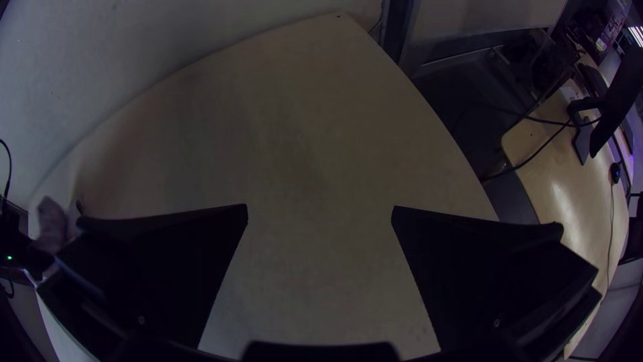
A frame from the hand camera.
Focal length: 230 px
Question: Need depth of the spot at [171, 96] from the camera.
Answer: It's roughly 32.9 cm from the lens.

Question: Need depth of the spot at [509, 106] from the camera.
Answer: It's roughly 131.5 cm from the lens.

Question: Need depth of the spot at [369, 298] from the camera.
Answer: It's roughly 19.7 cm from the lens.

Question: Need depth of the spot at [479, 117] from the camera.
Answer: It's roughly 128.5 cm from the lens.

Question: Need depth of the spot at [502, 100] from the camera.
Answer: It's roughly 134.0 cm from the lens.

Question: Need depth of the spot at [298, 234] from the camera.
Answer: It's roughly 23.1 cm from the lens.

